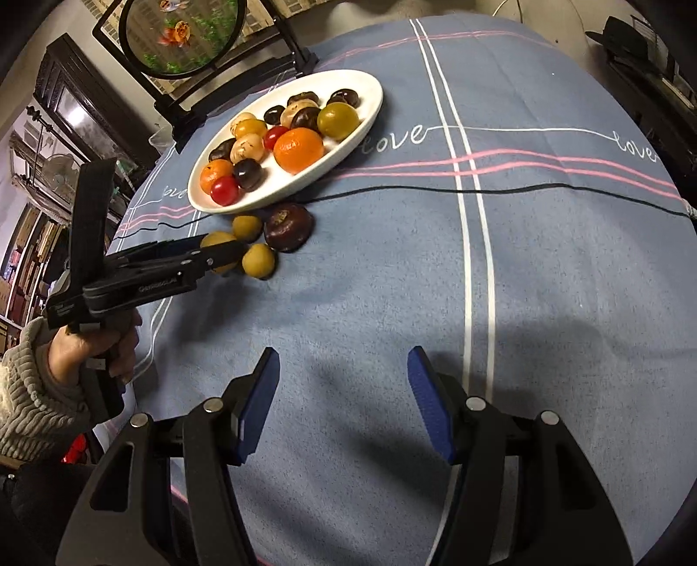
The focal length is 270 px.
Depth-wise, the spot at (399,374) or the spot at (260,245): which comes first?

The spot at (399,374) is closer.

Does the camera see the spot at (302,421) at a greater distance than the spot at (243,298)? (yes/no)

No.

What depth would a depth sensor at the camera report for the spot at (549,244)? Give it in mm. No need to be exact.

Close to 124 millimetres.

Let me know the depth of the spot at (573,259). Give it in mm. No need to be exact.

It's 114 millimetres away.

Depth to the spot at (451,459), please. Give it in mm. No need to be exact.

Estimated at 62 millimetres.

